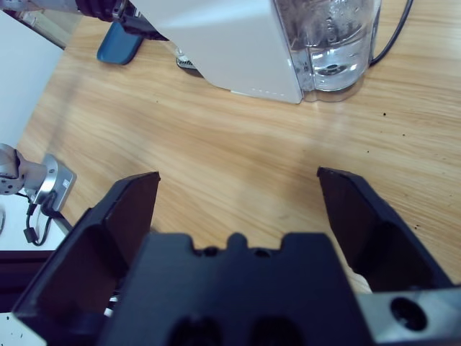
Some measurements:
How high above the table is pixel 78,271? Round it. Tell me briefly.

Relative to the table, the height of pixel 78,271 is 24 cm.

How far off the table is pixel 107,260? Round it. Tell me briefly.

Measured up from the table, pixel 107,260 is at 22 cm.

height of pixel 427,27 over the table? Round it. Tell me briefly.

Measured up from the table, pixel 427,27 is at 0 cm.

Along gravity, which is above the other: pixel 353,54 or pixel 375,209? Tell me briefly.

The one that's higher is pixel 375,209.

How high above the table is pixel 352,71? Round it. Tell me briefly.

Pixel 352,71 is 5 cm above the table.

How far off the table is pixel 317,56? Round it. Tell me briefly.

Pixel 317,56 is 8 cm above the table.

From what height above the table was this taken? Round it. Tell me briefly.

The lens's height over the table is 28 cm.

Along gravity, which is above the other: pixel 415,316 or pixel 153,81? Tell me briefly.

The one that's higher is pixel 415,316.

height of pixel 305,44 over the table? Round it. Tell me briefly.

Pixel 305,44 is 10 cm above the table.

